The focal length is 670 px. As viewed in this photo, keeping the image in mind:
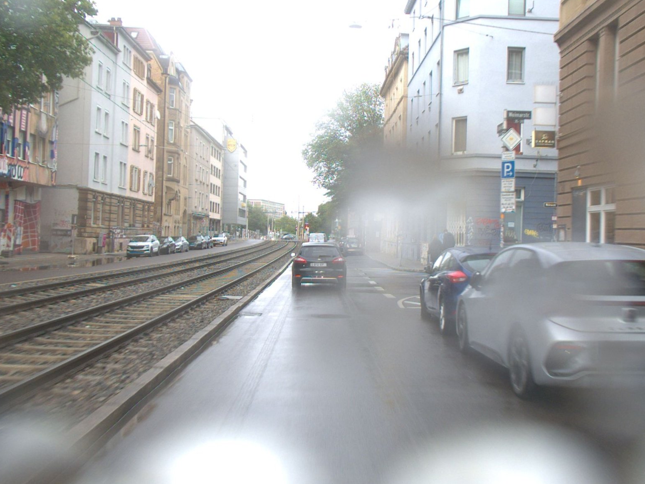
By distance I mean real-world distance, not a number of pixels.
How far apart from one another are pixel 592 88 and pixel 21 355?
13340 mm

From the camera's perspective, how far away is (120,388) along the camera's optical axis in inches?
270

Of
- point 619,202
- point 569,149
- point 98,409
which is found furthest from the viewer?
point 569,149

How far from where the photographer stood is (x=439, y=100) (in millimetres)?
35972

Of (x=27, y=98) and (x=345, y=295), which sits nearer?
(x=345, y=295)

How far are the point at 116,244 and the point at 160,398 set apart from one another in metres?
49.9

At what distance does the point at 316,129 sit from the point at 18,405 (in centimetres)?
7406

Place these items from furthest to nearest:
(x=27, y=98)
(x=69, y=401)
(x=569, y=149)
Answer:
1. (x=27, y=98)
2. (x=569, y=149)
3. (x=69, y=401)

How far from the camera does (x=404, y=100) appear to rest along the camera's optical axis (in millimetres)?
51459

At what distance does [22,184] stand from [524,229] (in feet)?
97.1

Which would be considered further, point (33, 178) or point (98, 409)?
point (33, 178)

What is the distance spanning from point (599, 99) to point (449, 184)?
19.0 meters

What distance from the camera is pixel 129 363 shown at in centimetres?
830

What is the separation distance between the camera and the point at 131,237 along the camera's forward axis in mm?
59010

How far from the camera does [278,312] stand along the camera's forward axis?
600 inches

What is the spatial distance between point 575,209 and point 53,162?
37.4 m

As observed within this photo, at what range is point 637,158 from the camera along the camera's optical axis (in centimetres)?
1324

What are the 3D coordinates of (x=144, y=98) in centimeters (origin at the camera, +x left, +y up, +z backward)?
(1610, 1238, -6091)

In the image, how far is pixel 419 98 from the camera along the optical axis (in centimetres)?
4389

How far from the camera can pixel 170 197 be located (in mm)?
72986

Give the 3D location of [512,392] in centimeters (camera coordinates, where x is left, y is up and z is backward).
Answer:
(-194, -146, -683)

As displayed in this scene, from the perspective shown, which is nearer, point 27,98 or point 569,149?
point 569,149

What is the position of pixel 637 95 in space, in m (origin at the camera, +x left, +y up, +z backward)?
(-6.26, 2.78, -13.23)
